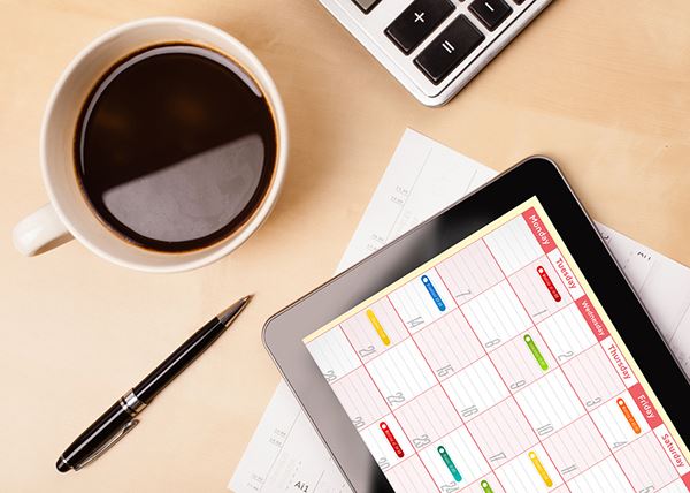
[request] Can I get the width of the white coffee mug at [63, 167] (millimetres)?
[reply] 106
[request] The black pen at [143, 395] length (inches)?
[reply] 5.0
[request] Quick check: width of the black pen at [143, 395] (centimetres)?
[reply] 1.0
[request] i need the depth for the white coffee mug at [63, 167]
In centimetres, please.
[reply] 54.0
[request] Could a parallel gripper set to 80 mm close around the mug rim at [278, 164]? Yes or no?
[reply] No
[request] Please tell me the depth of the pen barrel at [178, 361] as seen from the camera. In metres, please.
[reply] 0.591
